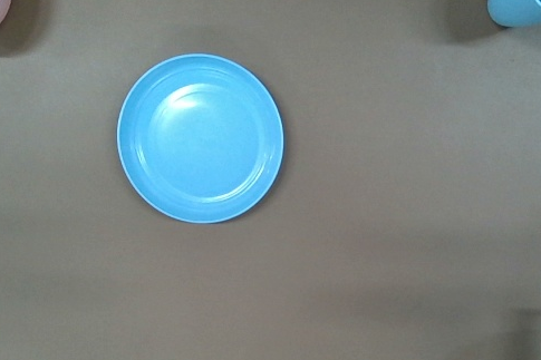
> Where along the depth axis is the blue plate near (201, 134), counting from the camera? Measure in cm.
Approximately 52.9 cm.
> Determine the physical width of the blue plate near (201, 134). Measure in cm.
Approximately 19.8 cm.
